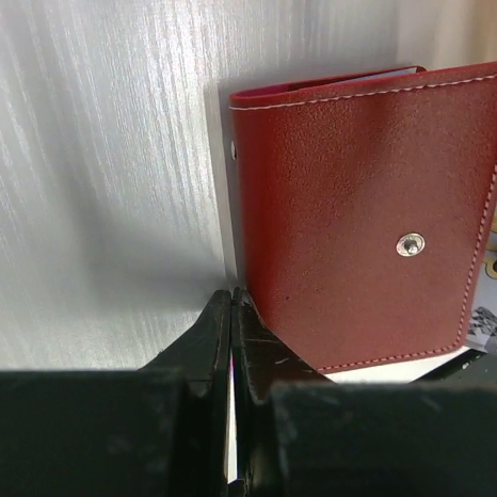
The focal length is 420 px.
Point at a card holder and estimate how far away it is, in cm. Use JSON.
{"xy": [369, 177], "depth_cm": 11.9}
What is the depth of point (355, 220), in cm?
12.6
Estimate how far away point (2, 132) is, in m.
0.097
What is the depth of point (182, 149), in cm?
12.0
